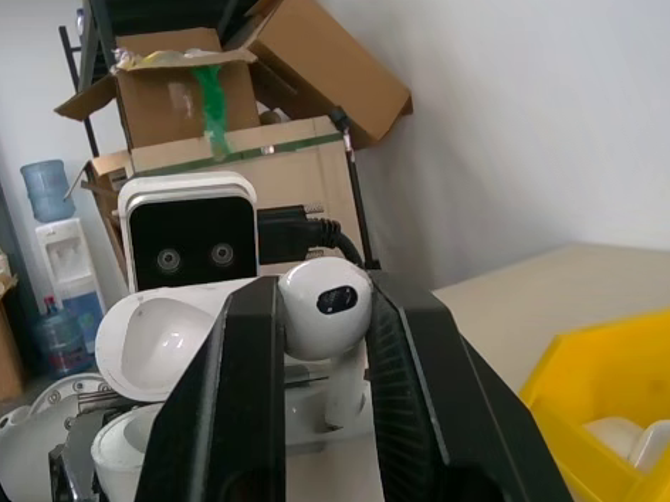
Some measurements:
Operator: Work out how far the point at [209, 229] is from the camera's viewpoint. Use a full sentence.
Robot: The range from the camera to the point at [209, 229] is 19.3 cm.
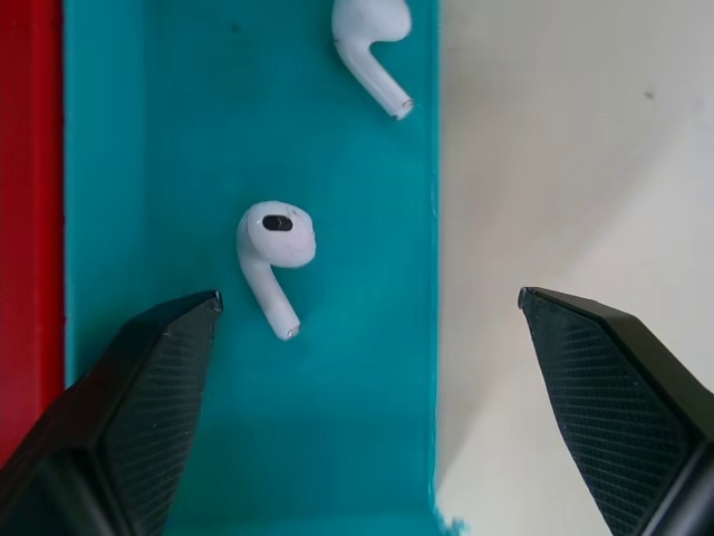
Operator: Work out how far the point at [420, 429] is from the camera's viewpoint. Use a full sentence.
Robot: The range from the camera to the point at [420, 429] is 13.8 cm.
